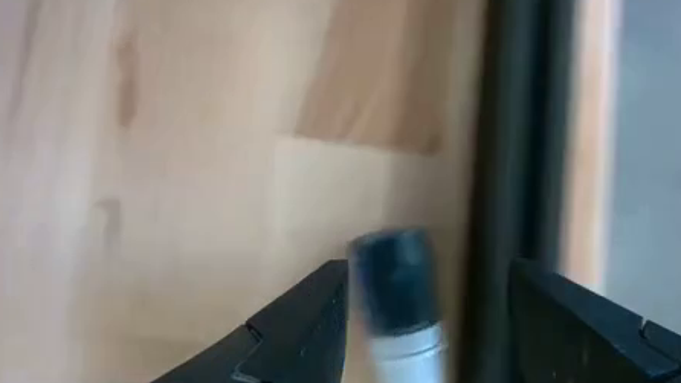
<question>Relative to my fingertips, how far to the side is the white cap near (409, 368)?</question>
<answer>About 0.6 cm left, I think.</answer>
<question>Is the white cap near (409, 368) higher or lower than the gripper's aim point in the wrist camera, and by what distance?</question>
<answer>Shift 2.3 cm down to line up.</answer>
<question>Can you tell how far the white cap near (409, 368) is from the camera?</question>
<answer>Looks like 12.0 cm.</answer>
